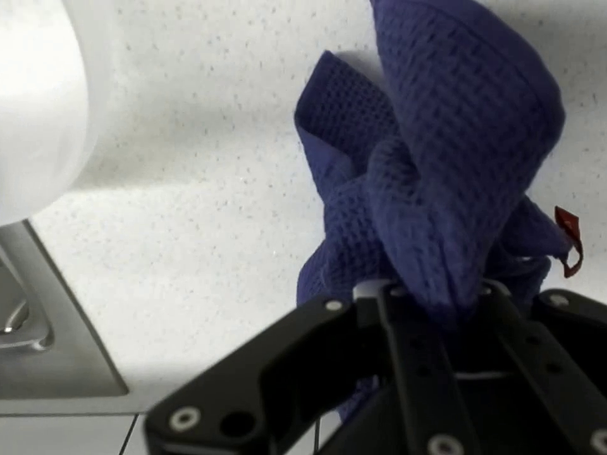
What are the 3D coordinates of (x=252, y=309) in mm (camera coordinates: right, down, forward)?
(-44, 72, 407)

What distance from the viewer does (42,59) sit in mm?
289

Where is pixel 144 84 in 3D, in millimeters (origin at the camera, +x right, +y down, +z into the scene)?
(-98, -88, 291)

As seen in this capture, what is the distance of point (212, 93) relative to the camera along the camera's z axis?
0.953 feet

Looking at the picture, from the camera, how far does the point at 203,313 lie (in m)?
0.416

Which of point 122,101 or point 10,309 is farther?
point 10,309

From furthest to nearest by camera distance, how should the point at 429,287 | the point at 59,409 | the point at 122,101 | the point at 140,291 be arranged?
1. the point at 59,409
2. the point at 140,291
3. the point at 122,101
4. the point at 429,287

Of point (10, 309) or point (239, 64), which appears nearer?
point (239, 64)

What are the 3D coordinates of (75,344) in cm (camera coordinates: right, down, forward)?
(-21.6, 11.1, 45.4)

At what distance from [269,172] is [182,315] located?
174 millimetres

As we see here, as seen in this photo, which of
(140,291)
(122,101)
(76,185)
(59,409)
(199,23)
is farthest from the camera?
(59,409)

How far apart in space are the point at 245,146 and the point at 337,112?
8.6 centimetres

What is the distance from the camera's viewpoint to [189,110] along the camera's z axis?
0.299 meters

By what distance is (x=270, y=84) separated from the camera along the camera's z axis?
283 mm

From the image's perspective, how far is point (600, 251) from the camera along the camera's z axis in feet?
1.097

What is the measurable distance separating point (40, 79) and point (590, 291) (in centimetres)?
42.3

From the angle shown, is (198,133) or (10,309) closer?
(198,133)

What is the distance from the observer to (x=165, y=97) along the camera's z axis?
29.5 cm

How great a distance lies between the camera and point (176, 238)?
366 millimetres

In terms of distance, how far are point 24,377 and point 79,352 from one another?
0.087m

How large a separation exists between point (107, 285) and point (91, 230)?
0.061 m

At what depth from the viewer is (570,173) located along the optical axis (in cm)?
29.8
